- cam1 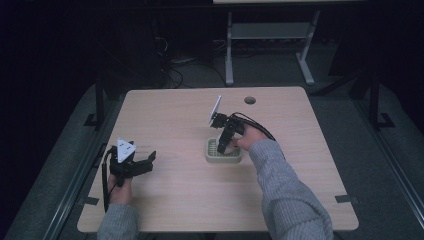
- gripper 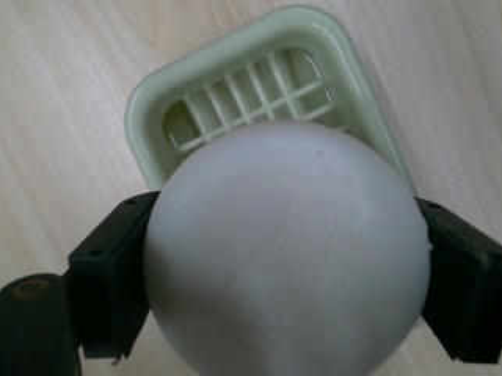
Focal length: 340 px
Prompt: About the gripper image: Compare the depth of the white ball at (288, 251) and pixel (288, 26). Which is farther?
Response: pixel (288, 26)

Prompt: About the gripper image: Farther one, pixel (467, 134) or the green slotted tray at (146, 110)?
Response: pixel (467, 134)

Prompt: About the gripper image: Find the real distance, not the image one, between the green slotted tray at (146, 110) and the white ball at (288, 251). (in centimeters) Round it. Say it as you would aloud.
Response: eight centimetres

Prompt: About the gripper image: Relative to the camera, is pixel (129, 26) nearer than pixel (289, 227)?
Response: no

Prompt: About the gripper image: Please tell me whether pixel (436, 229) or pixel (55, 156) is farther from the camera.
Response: pixel (55, 156)

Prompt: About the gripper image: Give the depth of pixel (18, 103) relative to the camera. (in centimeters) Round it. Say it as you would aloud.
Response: fifteen centimetres

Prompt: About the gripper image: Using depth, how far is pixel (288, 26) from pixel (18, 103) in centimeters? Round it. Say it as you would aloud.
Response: thirteen centimetres

